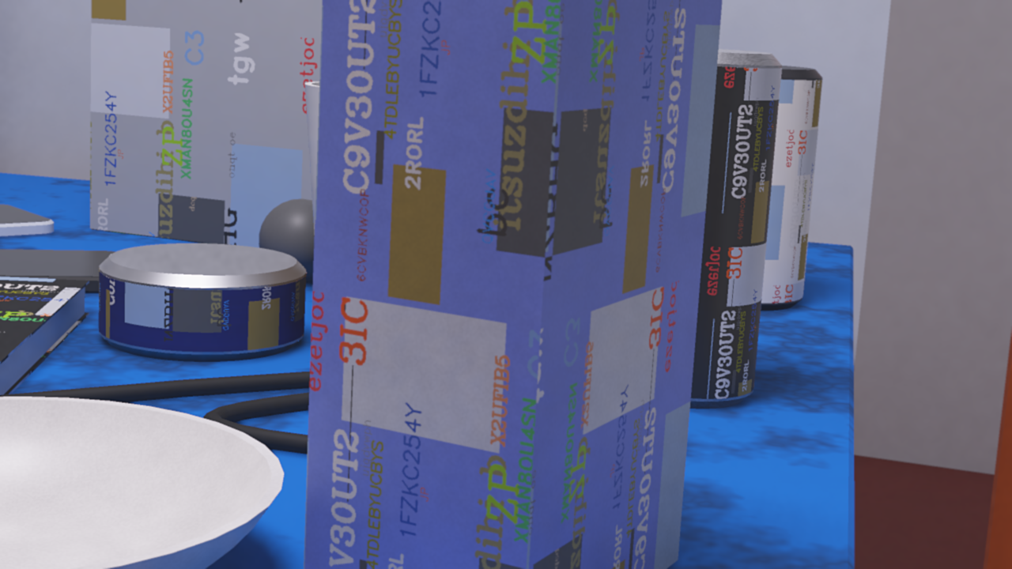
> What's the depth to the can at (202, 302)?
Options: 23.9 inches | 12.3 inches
23.9 inches
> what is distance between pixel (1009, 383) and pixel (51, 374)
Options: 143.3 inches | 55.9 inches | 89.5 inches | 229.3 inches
55.9 inches
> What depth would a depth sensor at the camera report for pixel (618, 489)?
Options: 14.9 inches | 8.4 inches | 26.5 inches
14.9 inches
